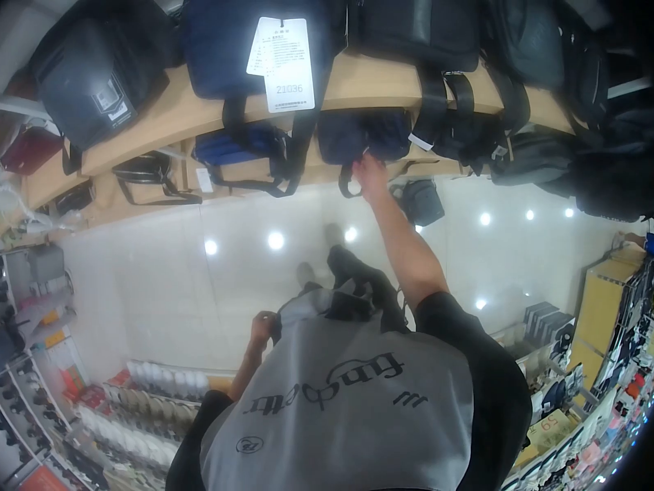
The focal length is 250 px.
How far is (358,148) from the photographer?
2.143 feet

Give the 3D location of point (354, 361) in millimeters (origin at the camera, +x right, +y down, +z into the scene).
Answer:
(36, 138, 280)

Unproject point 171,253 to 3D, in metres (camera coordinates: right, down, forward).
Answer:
(-1.058, 0.058, 1.486)

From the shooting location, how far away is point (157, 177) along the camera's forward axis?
654 millimetres

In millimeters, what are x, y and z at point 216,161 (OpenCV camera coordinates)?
(-329, -255, 679)

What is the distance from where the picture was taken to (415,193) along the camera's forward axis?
4.457ft

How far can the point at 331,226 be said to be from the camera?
1488 millimetres

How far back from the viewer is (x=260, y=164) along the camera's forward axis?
2.784ft

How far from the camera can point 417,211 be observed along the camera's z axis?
53.96 inches

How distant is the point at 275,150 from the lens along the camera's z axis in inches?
26.59

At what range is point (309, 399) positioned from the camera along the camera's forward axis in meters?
0.234

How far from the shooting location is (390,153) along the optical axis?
2.135 ft

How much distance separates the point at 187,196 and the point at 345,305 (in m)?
0.793
